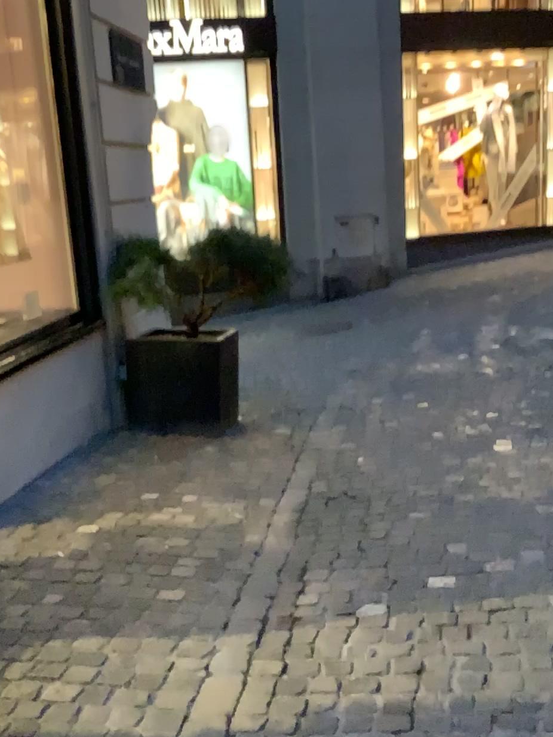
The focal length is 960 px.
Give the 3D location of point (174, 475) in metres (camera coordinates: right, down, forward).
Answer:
(-0.52, 0.55, 4.84)

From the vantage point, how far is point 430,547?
12.0ft

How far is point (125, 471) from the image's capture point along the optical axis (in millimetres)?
4908

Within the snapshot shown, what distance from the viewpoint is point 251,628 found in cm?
312

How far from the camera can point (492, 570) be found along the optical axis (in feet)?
11.0

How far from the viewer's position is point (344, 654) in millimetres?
2859

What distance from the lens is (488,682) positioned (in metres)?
2.58

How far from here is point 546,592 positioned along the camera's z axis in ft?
10.2

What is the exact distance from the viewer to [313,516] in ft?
13.7

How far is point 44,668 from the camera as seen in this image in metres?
2.85
